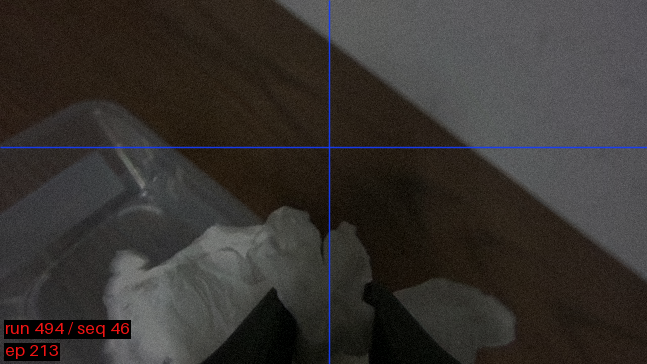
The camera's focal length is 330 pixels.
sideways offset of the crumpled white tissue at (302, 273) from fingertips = 0.5 cm to the left
